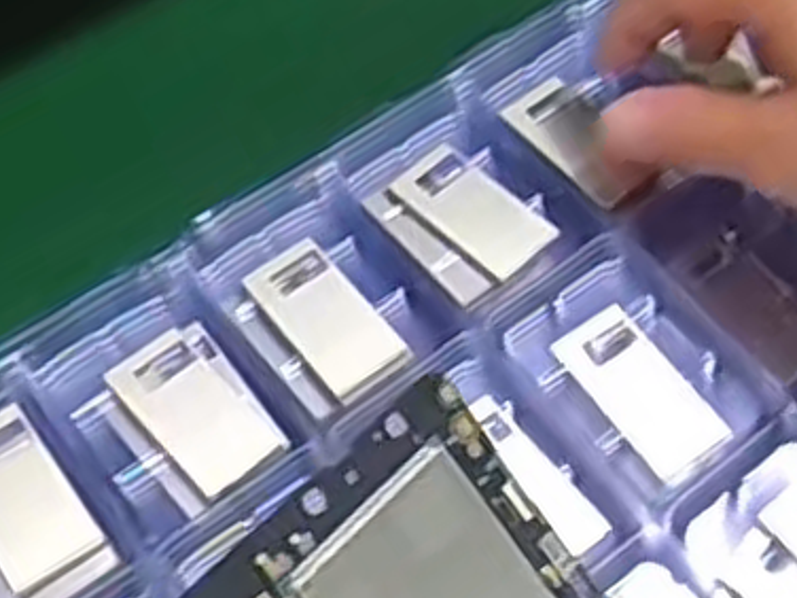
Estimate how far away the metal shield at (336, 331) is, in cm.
33.5
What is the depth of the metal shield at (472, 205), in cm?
35.3
